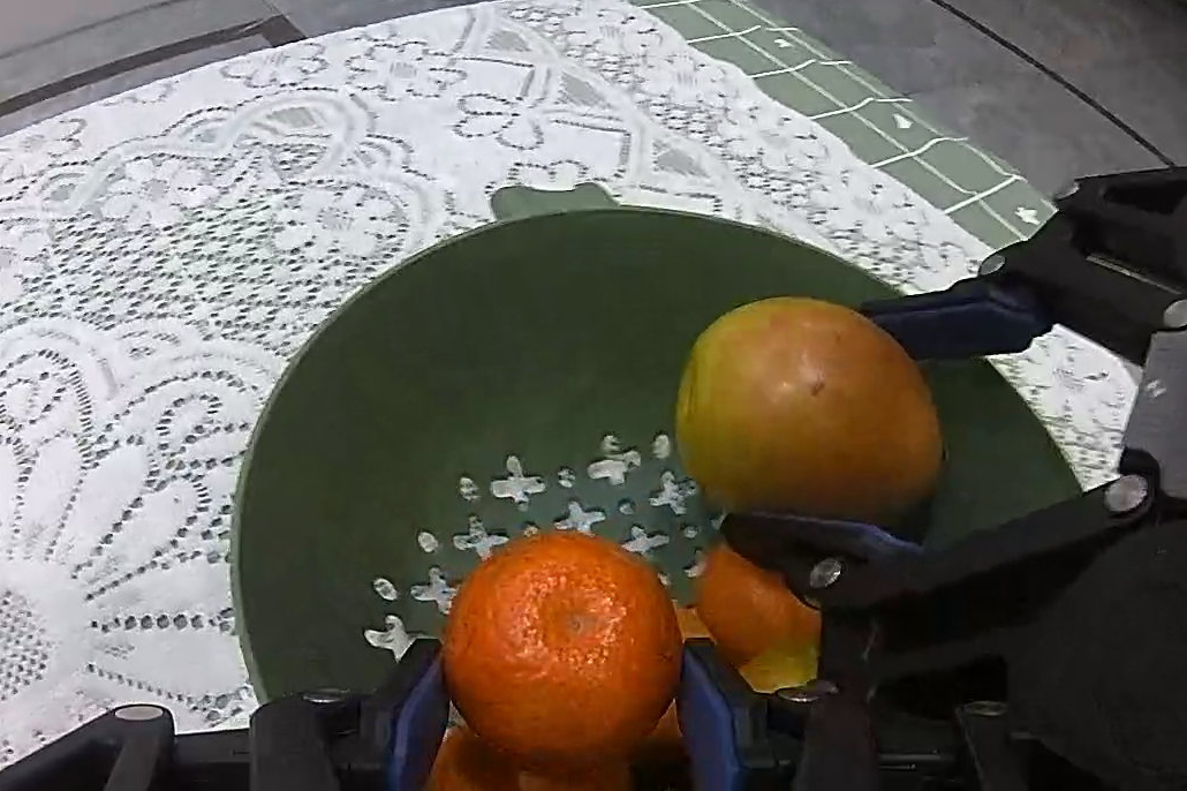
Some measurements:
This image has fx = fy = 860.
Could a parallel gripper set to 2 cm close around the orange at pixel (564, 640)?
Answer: no
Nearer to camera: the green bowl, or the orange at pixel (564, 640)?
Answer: the orange
